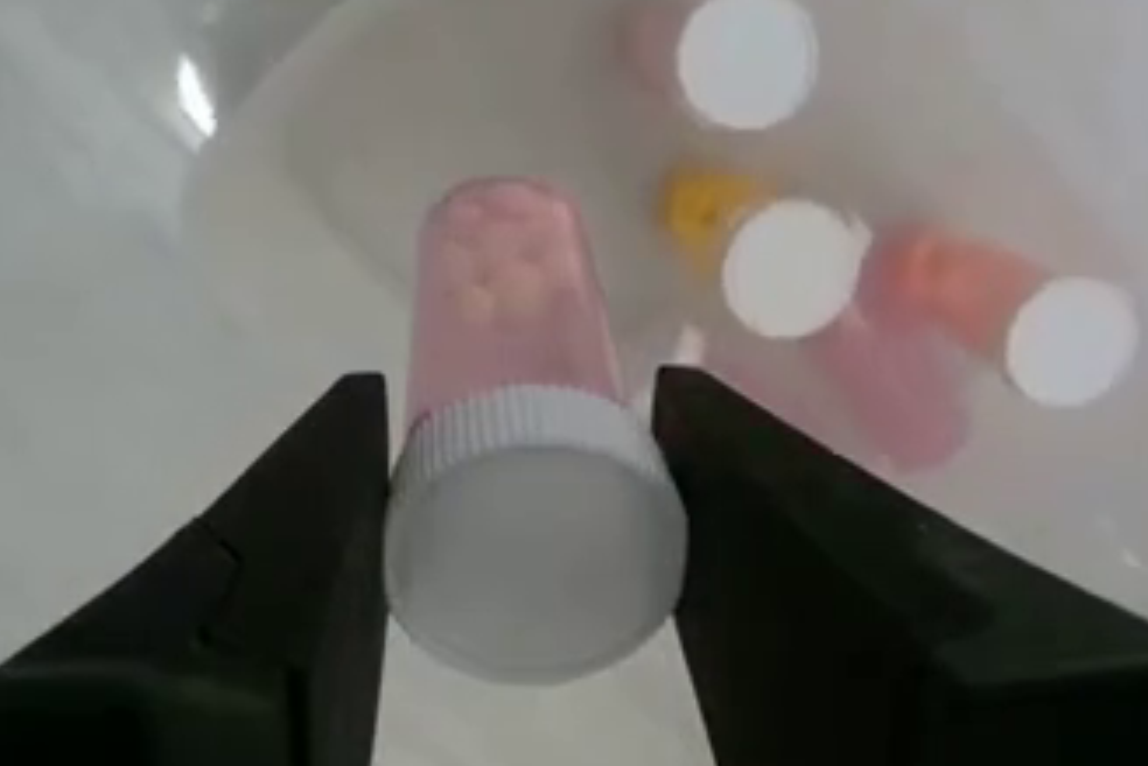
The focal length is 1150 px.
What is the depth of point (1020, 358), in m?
0.225
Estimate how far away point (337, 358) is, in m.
0.288
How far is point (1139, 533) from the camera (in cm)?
29.9
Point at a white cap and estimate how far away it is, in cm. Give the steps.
Pixel: (512, 403)
Opposite edges: (535, 386), (535, 680)
Apparent span = 680 - 386 = 294 px
Physical span ≈ 2.5 cm
Distance from the camera = focal length × physical span / apparent span = 1150 × 2.5 / 294 = 9.8 cm
